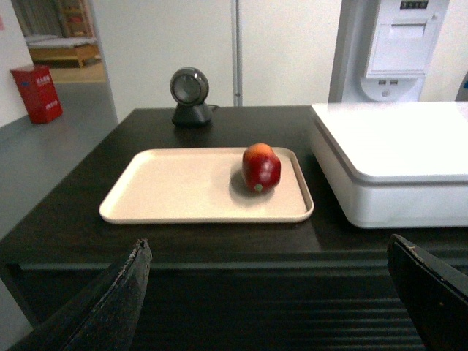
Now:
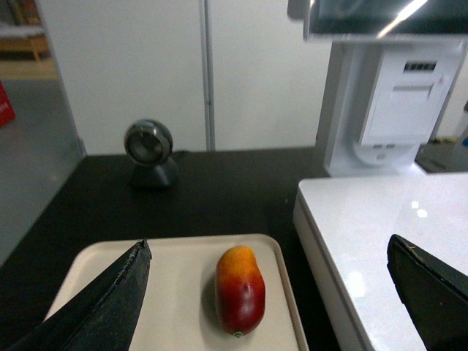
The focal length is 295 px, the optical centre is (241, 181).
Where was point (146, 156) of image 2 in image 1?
[187, 97]
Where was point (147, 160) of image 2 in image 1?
[187, 100]
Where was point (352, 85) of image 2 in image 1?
[358, 27]
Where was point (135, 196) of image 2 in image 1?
[177, 130]
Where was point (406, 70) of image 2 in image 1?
[402, 8]
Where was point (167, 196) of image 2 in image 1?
[203, 130]
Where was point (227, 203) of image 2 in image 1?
[253, 135]
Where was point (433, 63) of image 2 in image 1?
[426, 1]
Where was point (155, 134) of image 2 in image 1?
[196, 77]
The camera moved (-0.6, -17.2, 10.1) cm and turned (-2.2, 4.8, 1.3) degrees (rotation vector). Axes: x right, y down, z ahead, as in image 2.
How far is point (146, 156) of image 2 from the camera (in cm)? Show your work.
In image 1: (187, 97)
Lens distortion: small
Without the rotation = (187, 97) rotated by (2.2, -4.8, -1.3) degrees = (158, 84)
Shift in y = 84 - 156 = -72 px
Pixels from centre = 84 - 181 = -97 px
Depth = (focal length · move down - pixels from centre · move ahead) / shift = (295 · (-17.2) - (-97) · 10.1) / (-72) = (-5074 - (-979.7)) / (-72) = -4094.3 / (-72) = 56.9 cm
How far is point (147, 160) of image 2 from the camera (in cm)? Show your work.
In image 1: (187, 100)
Lens distortion: small
Without the rotation = (187, 100) rotated by (2.2, -4.8, -1.3) degrees = (158, 88)
Shift in y = 88 - 160 = -72 px
Pixels from centre = 88 - 181 = -93 px
Depth = (focal length · move down - pixels from centre · move ahead) / shift = (295 · (-17.2) - (-93) · 10.1) / (-72) = (-5074 - (-939.3)) / (-72) = -4134.7 / (-72) = 57.4 cm
